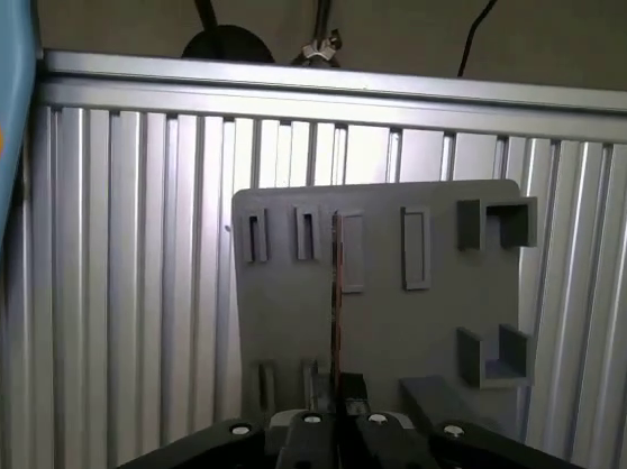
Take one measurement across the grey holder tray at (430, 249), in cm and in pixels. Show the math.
Real size ≈ 20.6 cm
Opposite edges: (238, 307), (517, 307)
Size in the image = 517 - 238 = 279 px
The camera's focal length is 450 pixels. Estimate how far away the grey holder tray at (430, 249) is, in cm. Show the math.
Distance from the camera = focal length * real size / size in the image = 450 * 20.6 / 279 = 33.2 cm
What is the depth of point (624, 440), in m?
0.35
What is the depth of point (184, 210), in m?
0.32
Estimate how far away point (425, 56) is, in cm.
106.2
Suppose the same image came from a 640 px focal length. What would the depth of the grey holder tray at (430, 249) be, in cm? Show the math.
Distance from the camera = focal length * real size / size in the image = 640 * 20.6 / 279 = 47.3 cm
